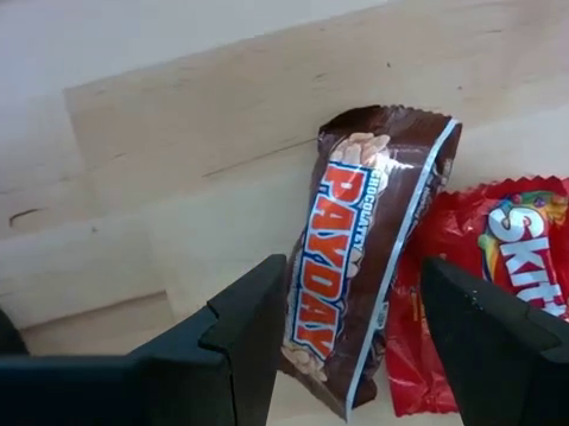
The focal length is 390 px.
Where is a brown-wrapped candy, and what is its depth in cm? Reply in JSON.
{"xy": [359, 248], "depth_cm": 10.8}
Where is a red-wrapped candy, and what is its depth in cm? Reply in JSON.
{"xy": [525, 267], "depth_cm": 11.5}
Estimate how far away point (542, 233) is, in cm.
11.4
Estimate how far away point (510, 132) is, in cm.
12.5
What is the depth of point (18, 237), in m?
0.139
